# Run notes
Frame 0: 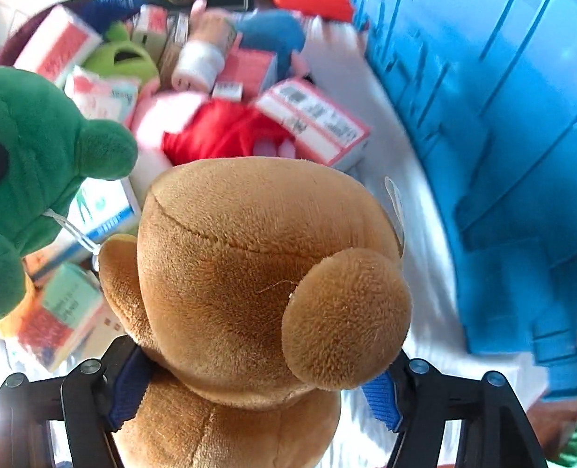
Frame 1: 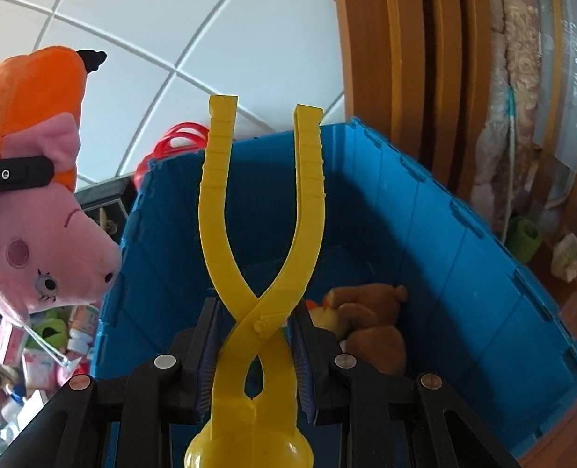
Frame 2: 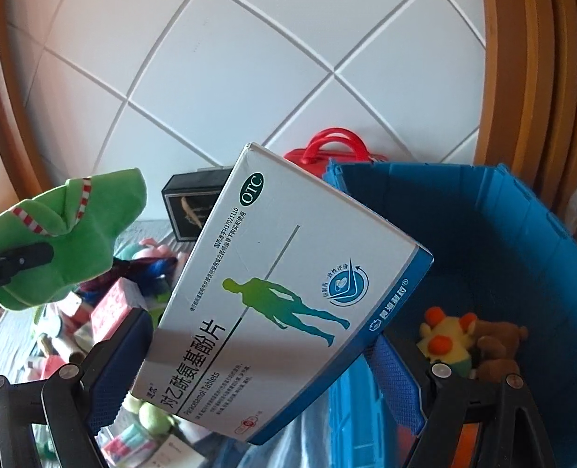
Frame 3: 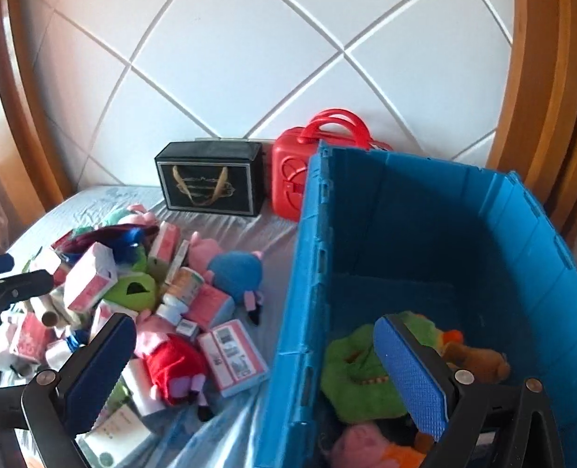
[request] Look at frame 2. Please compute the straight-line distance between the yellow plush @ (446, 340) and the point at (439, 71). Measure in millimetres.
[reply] Roughly 683 millimeters in a straight line.
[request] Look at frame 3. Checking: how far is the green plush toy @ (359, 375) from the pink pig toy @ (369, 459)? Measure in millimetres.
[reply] Around 150 millimeters, point to point.
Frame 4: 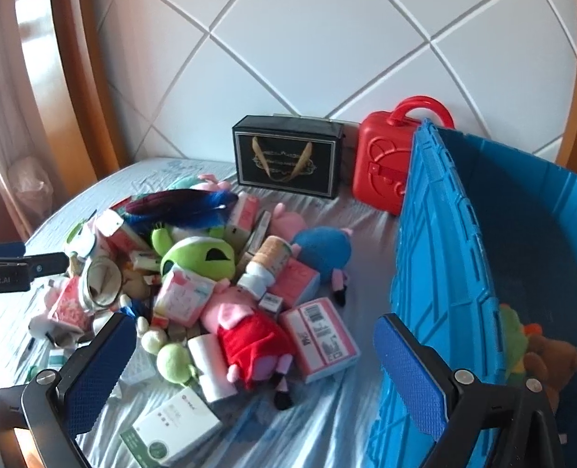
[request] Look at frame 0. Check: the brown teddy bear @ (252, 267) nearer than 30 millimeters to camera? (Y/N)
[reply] N
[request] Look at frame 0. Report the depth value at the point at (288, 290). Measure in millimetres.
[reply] It's about 67 millimeters away.
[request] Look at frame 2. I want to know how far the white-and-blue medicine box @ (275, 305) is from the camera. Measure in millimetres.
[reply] Somewhere near 94 millimeters.
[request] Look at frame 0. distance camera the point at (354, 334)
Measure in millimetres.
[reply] Its depth is about 56 millimeters.
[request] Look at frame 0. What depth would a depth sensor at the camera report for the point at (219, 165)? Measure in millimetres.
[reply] The point at (219, 165) sits about 76 millimeters away.
